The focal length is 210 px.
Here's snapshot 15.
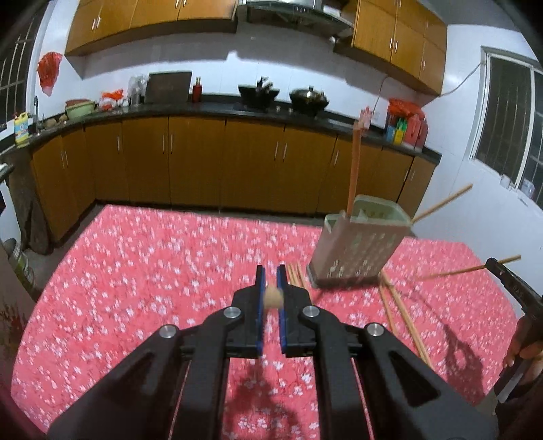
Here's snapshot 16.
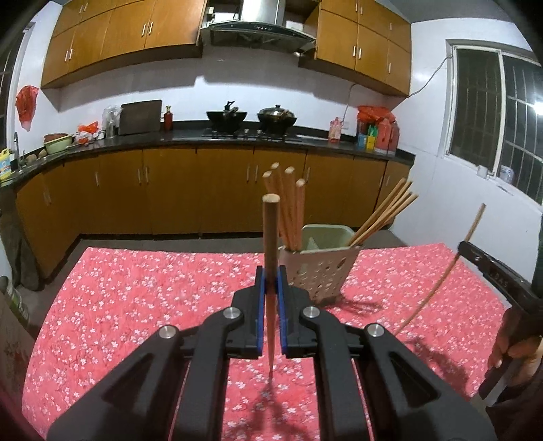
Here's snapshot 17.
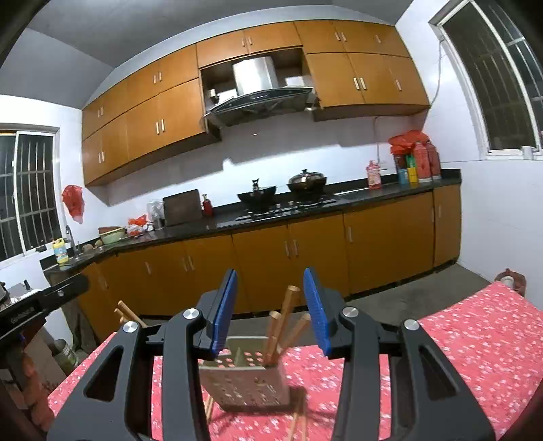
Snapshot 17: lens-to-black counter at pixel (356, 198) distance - 138.4 centimetres
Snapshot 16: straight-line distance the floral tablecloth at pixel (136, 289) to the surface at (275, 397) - 31.1 centimetres
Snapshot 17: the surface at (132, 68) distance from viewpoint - 139.9 centimetres
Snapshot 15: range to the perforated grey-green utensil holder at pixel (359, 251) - 28.2 centimetres
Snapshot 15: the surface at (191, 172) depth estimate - 133.2 centimetres
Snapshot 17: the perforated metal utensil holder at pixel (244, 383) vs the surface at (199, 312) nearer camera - the surface at (199, 312)
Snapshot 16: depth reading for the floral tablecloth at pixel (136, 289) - 32.7 centimetres
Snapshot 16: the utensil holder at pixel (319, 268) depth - 30.4 centimetres
